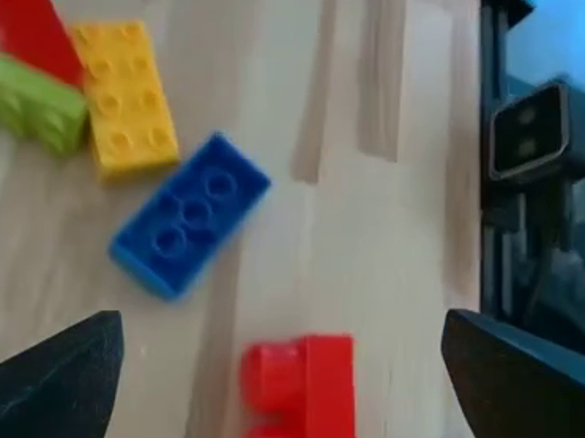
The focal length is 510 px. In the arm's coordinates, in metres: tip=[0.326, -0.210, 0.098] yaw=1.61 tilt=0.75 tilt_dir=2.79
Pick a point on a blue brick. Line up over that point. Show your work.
Blue brick: at (183, 224)
Where the gripper would land: (183, 376)
Gap right in the picture: about -0.007 m
Gap up in the picture: about 0.054 m
Picture right, in the arm's axes = (cos(yaw), sin(yaw)) = (cos(1.61), sin(1.61)) = (-0.039, 0.999)
Picture up, in the arm's axes = (-sin(yaw), cos(yaw)) = (-0.999, -0.039)
Move = gap right * picture right + gap up * picture up = -0.007 * (-0.039, 0.999) + 0.054 * (-0.999, -0.039) = (-0.054, -0.009) m
Target = tip + move = (0.326, -0.210) + (-0.054, -0.009) = (0.272, -0.219) m
Length of the move = sqrt((-0.054)^2 + (-0.009)^2) = 0.055 m
Lined up before moving (within 0.02 m)? 0.055 >= 0.02, so no
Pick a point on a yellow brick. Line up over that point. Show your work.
Yellow brick: at (126, 101)
Where the gripper would land: (183, 376)
Gap right in the picture: about -0.033 m
Gap up in the picture: about 0.101 m
Picture right, in the arm's axes = (cos(yaw), sin(yaw)) = (cos(1.61), sin(1.61)) = (-0.039, 0.999)
Picture up, in the arm's axes = (-sin(yaw), cos(yaw)) = (-0.999, -0.039)
Move = gap right * picture right + gap up * picture up = -0.033 * (-0.039, 0.999) + 0.101 * (-0.999, -0.039) = (-0.100, -0.037) m
Target = tip + move = (0.326, -0.210) + (-0.100, -0.037) = (0.226, -0.247) m
Length of the move = sqrt((-0.100)^2 + (-0.037)^2) = 0.107 m
Lined up before moving (within 0.02 m)? 0.107 >= 0.02, so no
